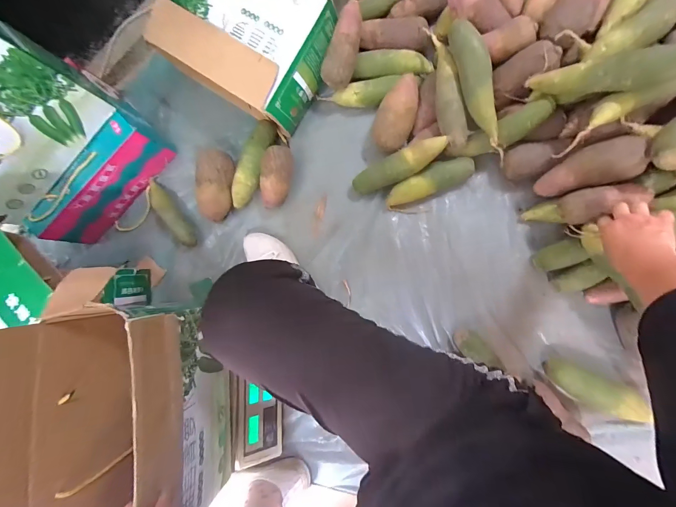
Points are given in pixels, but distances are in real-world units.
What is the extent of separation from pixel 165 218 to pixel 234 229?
165 millimetres

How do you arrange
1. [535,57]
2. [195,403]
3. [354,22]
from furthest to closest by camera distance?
1. [354,22]
2. [535,57]
3. [195,403]

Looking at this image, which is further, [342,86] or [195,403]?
[342,86]

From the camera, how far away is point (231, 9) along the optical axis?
26.08 inches

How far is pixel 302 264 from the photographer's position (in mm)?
732

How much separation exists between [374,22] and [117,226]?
81.9 cm

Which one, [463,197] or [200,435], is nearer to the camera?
[200,435]

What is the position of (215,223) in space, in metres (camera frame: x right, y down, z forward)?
(-0.304, -0.075, 0.771)

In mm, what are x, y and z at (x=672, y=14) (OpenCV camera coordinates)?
(585, -419, 545)

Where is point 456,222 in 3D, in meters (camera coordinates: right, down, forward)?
(0.264, -0.070, 0.694)

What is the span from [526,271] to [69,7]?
1.201 m

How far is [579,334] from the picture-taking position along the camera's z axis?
0.650 metres

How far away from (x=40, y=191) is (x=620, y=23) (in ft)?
3.958

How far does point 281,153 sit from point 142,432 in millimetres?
569

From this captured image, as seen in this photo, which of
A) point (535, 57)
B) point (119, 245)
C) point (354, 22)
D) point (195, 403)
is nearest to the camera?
point (195, 403)

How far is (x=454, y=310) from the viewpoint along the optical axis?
690 millimetres

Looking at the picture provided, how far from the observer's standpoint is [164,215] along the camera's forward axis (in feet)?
2.528

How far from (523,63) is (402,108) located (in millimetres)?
231

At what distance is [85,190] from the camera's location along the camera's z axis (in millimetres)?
710

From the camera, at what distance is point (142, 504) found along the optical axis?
0.389 m

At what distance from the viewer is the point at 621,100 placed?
0.511 m

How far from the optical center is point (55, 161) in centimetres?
68.7
